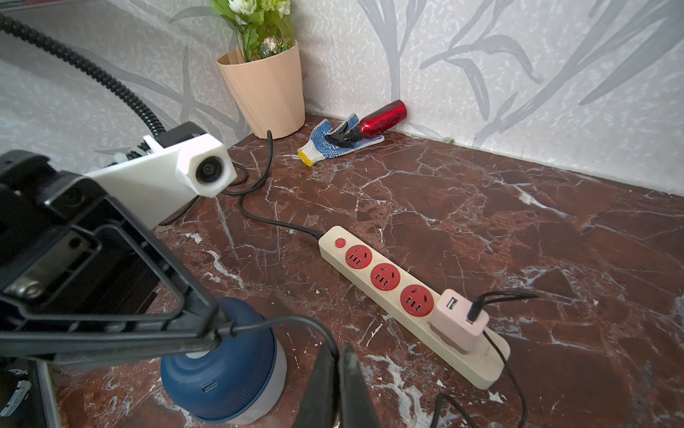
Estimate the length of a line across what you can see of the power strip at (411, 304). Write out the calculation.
Real span ≈ 5.2 cm
Edges: (398, 321), (427, 286)
Span in the image = √((427 − 398)² + (321 − 286)²) = 45 px
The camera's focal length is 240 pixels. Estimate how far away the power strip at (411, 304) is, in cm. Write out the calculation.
Depth = focal length × real span ÷ span in the image = 240 × 5.2 ÷ 45 = 27.7 cm
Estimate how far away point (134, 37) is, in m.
0.500
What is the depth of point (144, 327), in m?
0.096
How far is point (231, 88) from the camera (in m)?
0.577
